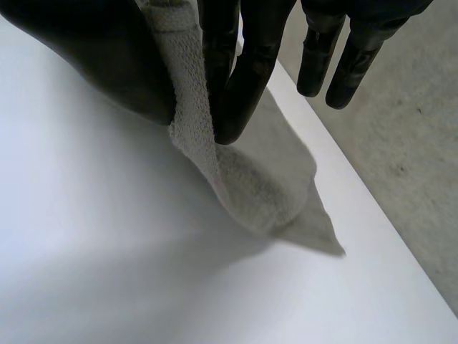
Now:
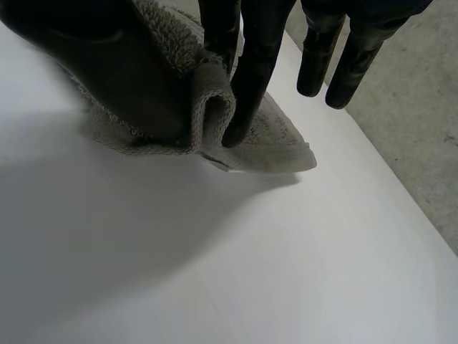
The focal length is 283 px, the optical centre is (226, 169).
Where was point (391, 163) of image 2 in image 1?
[432, 275]
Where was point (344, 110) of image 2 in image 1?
[380, 210]
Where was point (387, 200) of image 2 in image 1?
[413, 318]
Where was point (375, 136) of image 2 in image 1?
[413, 242]
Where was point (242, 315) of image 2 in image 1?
out of view
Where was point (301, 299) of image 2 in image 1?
out of view
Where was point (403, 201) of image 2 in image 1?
[442, 322]
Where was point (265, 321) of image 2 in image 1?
out of view
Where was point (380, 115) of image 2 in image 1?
[418, 221]
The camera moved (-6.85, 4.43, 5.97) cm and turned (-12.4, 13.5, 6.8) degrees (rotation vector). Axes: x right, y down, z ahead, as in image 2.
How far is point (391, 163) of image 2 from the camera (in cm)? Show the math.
Match in image 1: (432, 275)
Lens distortion: small
Without the rotation = (432, 275) rotated by (12.4, -13.5, -6.8) degrees = (343, 184)
Disparity in x = 343 - 391 = -48 px
Pixels from centre = 343 - 226 = 117 px
Depth = (focal length × move right - pixels from centre × move ahead) / disparity = (283 × (-6.85) - 117 × 5.97) / (-48) = (-1938.55 - 698.49) / (-48) = -2637.04 / (-48) = 54.9 cm
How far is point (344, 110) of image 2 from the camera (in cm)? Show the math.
Match in image 1: (380, 210)
Lens distortion: small
Without the rotation = (380, 210) rotated by (12.4, -13.5, -6.8) degrees = (302, 134)
Disparity in x = 302 - 344 = -42 px
Pixels from centre = 302 - 226 = 76 px
Depth = (focal length × move right - pixels from centre × move ahead) / disparity = (283 × (-6.85) - 76 × 5.97) / (-42) = (-1938.55 - 453.72) / (-42) = -2392.27 / (-42) = 57.0 cm
